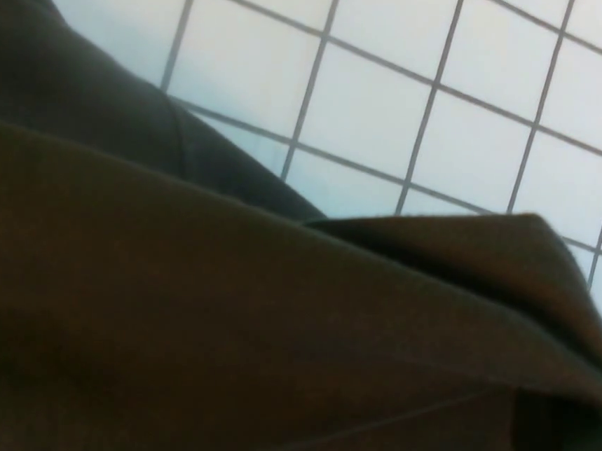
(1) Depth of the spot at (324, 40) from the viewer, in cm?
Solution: Close to 22.4 cm.
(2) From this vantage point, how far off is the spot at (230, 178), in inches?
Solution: Roughly 8.4 in from the viewpoint.
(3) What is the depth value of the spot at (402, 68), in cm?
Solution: Around 23.3 cm.
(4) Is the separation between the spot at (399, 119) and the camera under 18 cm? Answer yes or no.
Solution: no
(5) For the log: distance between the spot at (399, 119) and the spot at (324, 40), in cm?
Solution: Roughly 3.9 cm.
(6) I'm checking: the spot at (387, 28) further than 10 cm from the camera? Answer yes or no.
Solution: yes
